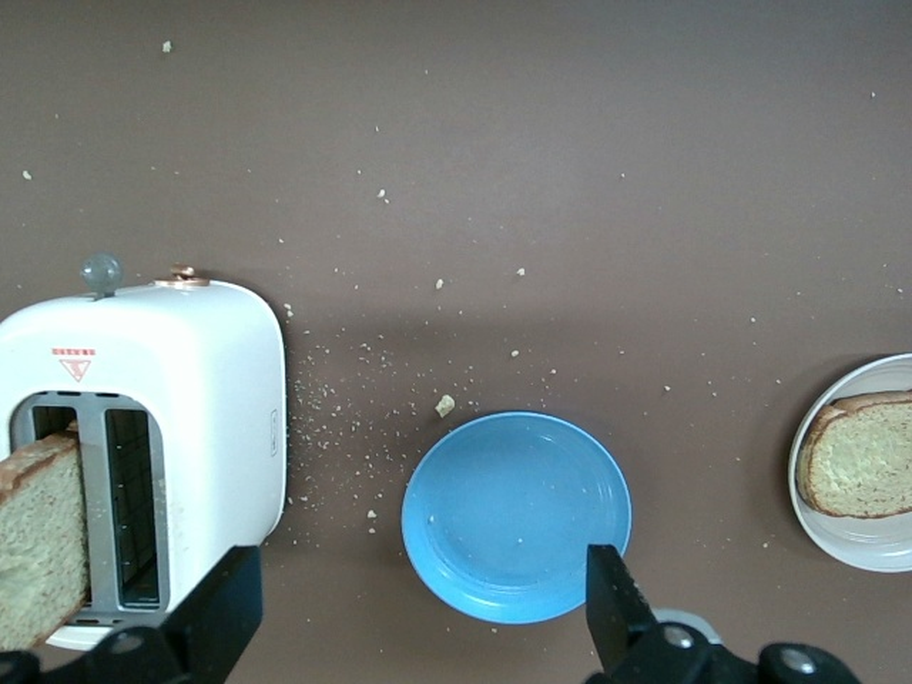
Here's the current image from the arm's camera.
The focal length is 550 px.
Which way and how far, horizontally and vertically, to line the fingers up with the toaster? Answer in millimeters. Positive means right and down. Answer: -157, -37
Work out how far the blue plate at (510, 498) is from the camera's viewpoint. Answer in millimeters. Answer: 492
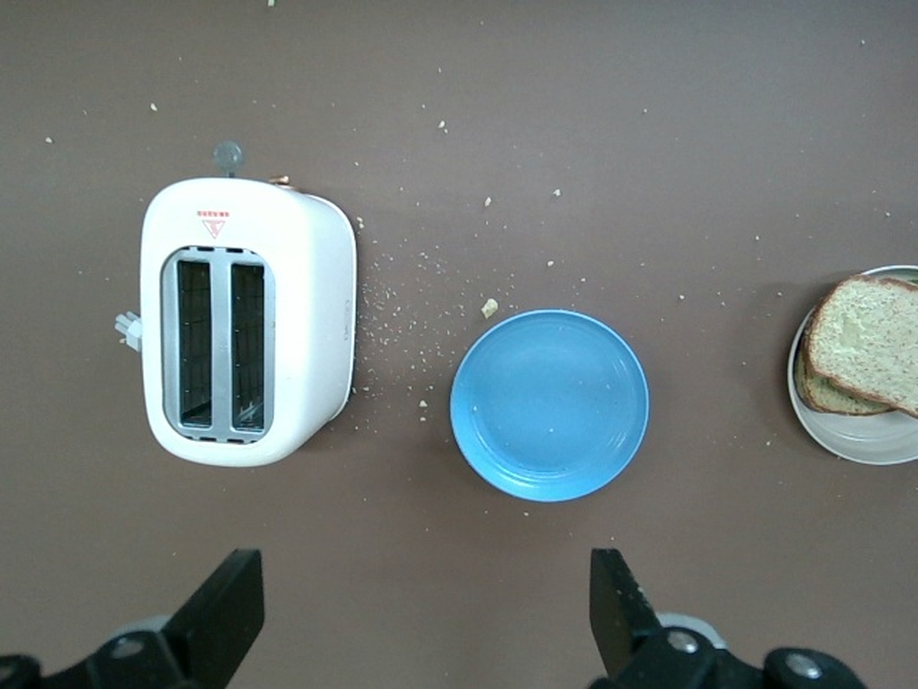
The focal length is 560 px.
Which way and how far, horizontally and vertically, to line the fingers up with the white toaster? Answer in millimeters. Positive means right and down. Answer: -164, -51
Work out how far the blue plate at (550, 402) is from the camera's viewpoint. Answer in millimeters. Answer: 576
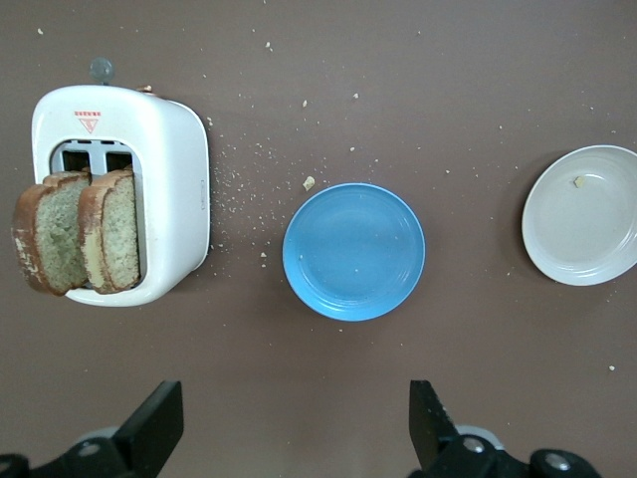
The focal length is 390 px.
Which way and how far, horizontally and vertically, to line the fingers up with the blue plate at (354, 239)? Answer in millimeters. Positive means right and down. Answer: 56, -34
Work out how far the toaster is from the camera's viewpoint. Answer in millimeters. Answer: 361
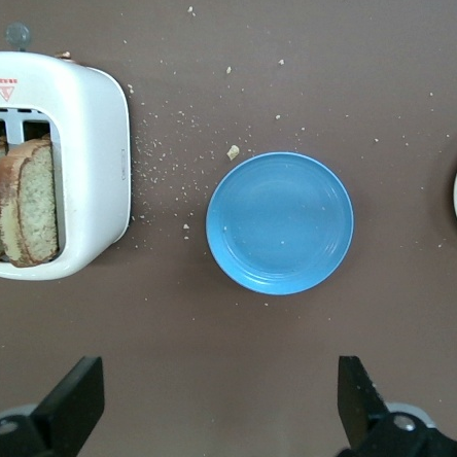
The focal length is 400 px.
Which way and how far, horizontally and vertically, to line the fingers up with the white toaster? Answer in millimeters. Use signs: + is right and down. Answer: -201, -152
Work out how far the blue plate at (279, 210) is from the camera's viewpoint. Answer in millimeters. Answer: 551
